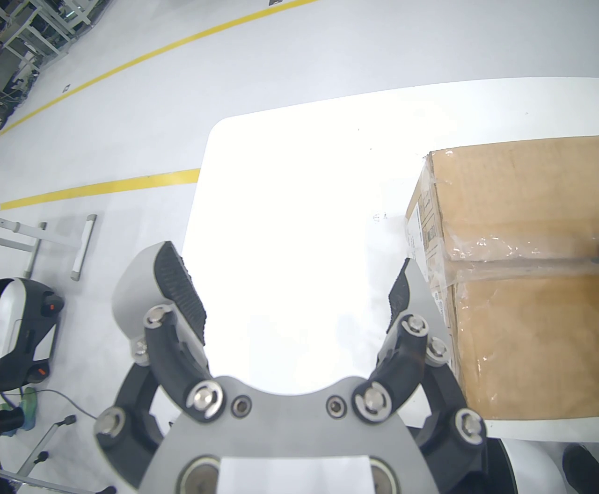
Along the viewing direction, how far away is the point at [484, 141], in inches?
roughly 14.3 inches
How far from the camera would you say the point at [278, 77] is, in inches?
roughly 54.4 inches
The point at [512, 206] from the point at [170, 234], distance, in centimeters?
roughly 145.2 centimeters
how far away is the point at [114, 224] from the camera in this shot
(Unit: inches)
roughly 58.2 inches
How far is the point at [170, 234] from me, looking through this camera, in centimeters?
roughly 131.3 centimeters
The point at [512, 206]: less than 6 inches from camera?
no
